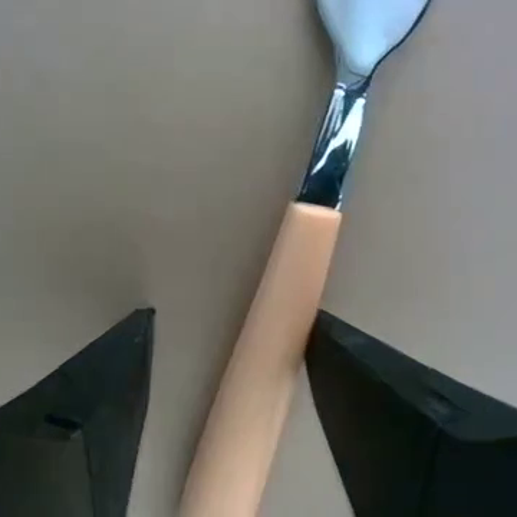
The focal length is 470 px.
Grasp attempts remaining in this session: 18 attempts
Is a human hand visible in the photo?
No, it is not.
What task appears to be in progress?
The gripper appears to be positioned to pick up or release a utensil.
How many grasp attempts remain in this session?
18 attempts
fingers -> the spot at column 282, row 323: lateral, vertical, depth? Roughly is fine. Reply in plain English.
The displacement from the fingertips to the spot at column 282, row 323 in the end-effector frame is 1 centimeter to the right, 1 centimeter up and 0 centimeters back.
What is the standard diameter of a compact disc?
A standard compact disc is 12 centimetres in diameter.
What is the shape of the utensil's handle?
The handle is long, slender and rounded, and it narrows toward the metal part.
